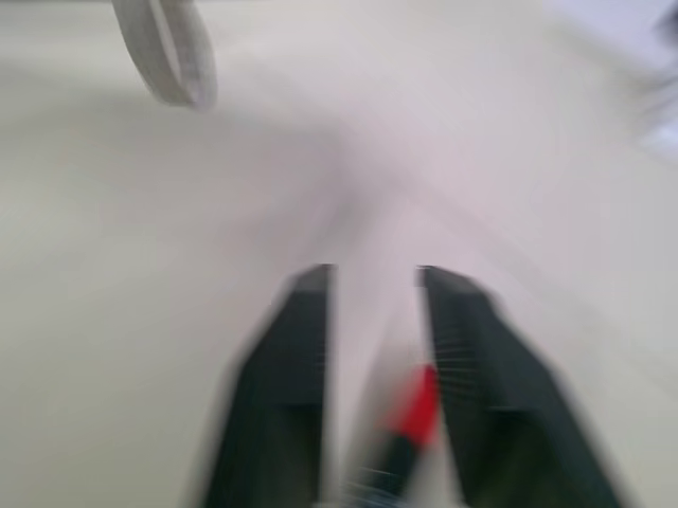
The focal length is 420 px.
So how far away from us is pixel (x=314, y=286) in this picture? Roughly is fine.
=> 3in
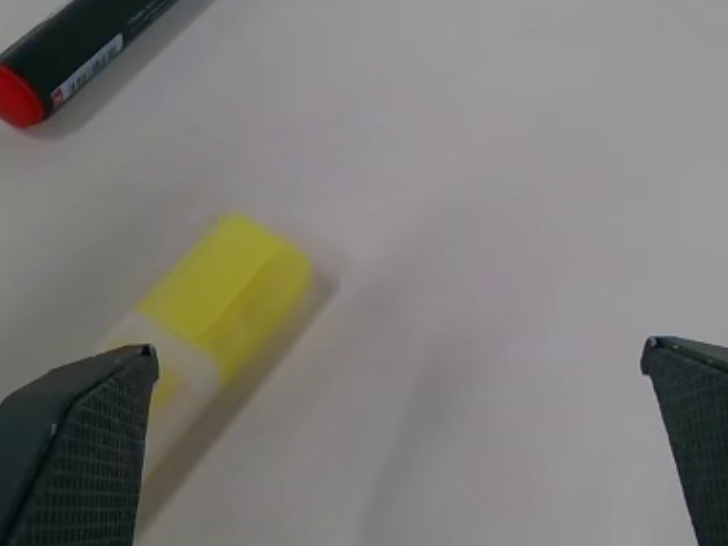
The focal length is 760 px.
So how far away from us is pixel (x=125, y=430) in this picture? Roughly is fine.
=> 3in
